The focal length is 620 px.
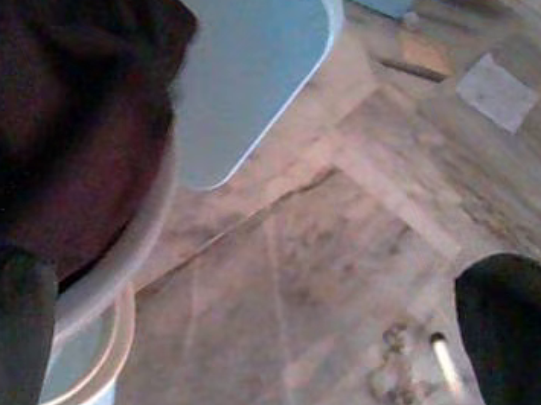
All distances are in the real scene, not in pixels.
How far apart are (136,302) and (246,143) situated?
49.4 cm

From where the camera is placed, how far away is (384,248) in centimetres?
111.4

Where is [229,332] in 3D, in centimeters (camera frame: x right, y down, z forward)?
(-6.2, 19.2, 89.4)

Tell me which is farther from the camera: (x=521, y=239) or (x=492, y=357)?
(x=521, y=239)

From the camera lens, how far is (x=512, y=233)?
127.3 cm

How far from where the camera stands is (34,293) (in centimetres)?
8.8

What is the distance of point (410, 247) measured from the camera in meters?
1.142

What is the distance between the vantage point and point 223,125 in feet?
1.438

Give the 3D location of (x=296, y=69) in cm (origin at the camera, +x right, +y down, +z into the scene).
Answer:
(1.5, -8.4, 40.1)

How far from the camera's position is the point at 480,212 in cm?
127.9

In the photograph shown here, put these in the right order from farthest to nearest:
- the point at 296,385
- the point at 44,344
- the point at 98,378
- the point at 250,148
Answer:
the point at 296,385, the point at 250,148, the point at 98,378, the point at 44,344

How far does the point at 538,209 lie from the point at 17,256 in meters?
1.398

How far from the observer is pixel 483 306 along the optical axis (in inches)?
3.73

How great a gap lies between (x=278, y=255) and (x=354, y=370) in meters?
0.219

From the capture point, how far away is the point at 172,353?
840 millimetres

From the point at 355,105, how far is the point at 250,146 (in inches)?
36.80

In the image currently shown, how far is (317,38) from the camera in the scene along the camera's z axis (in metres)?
0.387

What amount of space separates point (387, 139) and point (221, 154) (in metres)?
0.909

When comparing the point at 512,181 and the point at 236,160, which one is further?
the point at 512,181

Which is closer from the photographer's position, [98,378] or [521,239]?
[98,378]

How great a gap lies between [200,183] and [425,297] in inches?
28.16

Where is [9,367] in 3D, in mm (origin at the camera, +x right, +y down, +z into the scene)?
(-34, 21, 75)

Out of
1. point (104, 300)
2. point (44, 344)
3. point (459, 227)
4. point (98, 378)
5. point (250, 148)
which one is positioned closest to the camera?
point (44, 344)
